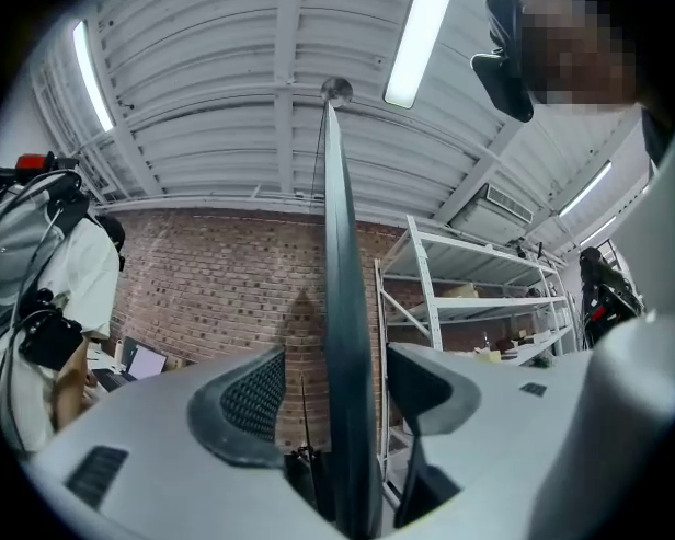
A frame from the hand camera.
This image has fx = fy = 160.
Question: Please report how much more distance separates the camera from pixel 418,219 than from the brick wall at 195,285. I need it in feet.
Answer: ~1.9 feet

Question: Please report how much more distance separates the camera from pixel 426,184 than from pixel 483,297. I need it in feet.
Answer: ~2.1 feet

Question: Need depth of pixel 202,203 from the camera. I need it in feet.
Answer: ~4.9 feet

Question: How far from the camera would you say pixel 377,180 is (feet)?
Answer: ~5.6 feet

